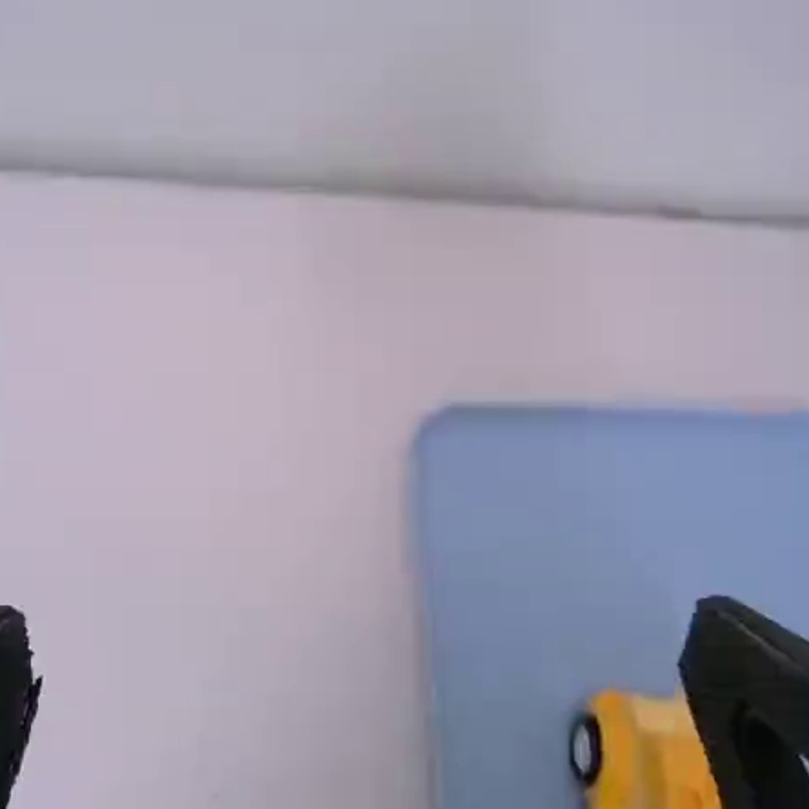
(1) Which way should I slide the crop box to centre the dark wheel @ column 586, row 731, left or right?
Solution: right
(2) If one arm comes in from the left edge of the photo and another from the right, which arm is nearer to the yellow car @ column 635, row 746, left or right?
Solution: right
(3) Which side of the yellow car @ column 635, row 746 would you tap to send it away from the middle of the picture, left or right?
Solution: left
